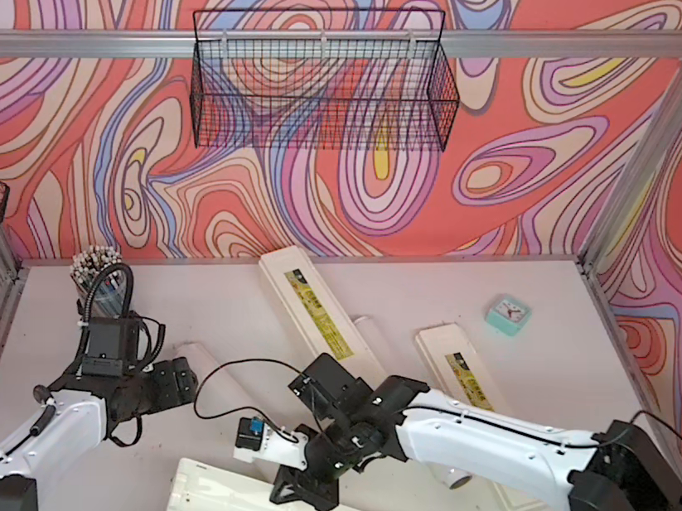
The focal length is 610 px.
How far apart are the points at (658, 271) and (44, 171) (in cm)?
110.2
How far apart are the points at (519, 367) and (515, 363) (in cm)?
2.5
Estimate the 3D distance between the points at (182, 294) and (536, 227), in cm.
72.0
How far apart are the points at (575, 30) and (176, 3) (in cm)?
60.3
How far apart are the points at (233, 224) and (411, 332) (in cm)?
40.3
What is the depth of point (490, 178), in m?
1.14
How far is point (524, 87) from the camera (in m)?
0.99
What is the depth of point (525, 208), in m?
1.18
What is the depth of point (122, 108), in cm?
101.3
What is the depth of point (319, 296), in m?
1.06
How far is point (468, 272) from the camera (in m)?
1.23
